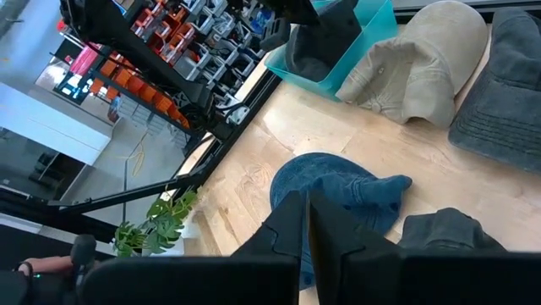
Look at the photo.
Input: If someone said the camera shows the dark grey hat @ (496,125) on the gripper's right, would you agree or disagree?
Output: Agree.
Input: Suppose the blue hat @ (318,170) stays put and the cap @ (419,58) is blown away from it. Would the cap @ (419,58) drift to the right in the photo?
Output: Yes.
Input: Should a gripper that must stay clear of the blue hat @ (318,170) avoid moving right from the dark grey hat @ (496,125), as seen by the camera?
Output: No.
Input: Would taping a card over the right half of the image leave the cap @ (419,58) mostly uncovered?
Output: No.
